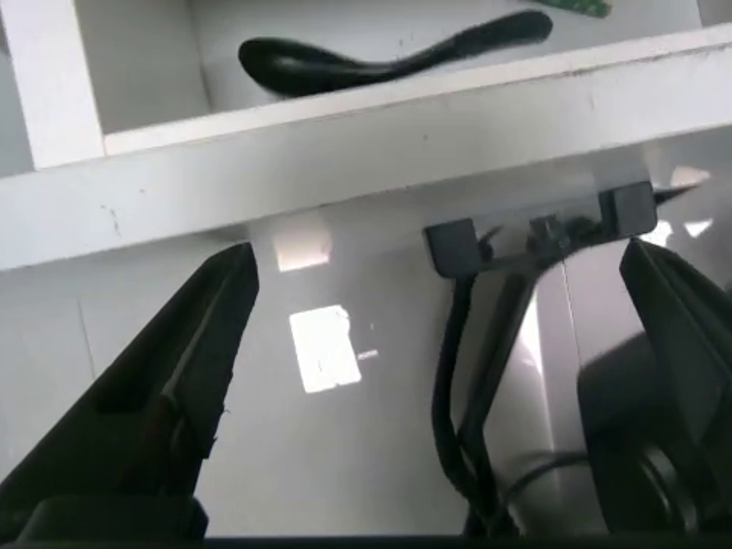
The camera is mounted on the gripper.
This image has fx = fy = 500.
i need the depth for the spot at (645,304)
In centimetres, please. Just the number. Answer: 11.2
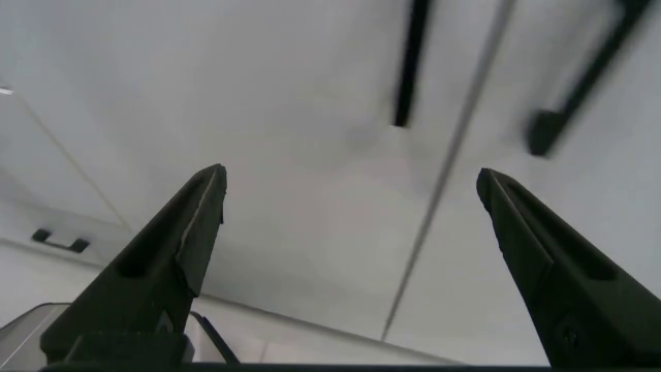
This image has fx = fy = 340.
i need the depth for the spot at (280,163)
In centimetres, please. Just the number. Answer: 30.4
